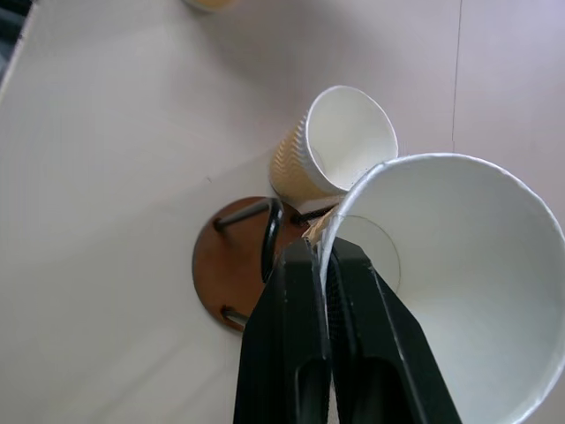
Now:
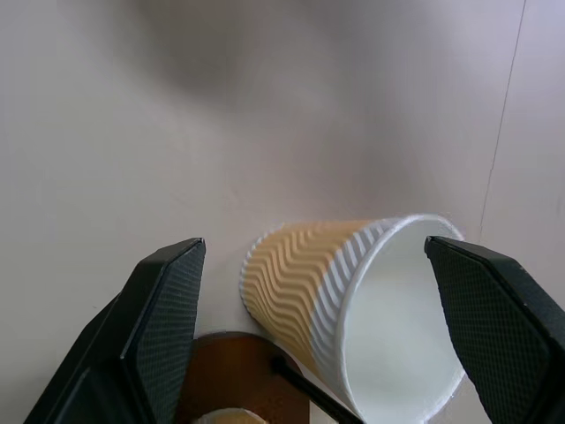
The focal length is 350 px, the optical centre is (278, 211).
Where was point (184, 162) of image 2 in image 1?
[227, 105]
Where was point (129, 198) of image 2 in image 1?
[198, 124]
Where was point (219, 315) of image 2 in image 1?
[255, 196]
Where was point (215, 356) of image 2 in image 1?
[254, 216]
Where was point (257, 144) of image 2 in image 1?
[270, 96]
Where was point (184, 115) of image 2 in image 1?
[225, 80]
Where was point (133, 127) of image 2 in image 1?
[199, 87]
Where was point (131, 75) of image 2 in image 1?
[195, 60]
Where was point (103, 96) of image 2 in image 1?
[183, 71]
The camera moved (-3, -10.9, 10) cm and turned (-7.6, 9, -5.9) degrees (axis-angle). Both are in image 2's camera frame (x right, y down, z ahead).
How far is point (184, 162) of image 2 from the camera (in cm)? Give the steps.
Match in image 1: (227, 105)
Lens distortion: small
With the camera's turn undone = (227, 105) rotated by (7.6, -9, 5.9) degrees = (180, 39)
Parallax in y = 39 − 162 = -123 px
Pixels from centre = 39 − 211 = -172 px
Depth = (focal length × move down − pixels from centre × move ahead) / parallax = (350 × (-10.9) − (-172) × 10) / (-123) = (-3815 − (-1720)) / (-123) = -2095 / (-123) = 17.0 cm
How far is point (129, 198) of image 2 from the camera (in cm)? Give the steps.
Match in image 1: (198, 124)
Lens distortion: small
With the camera's turn undone = (198, 124) rotated by (7.6, -9, 5.9) degrees = (145, 55)
Parallax in y = 55 − 198 = -143 px
Pixels from centre = 55 − 211 = -156 px
Depth = (focal length × move down − pixels from centre × move ahead) / parallax = (350 × (-10.9) − (-156) × 10) / (-143) = (-3815 − (-1560)) / (-143) = -2255 / (-143) = 15.8 cm
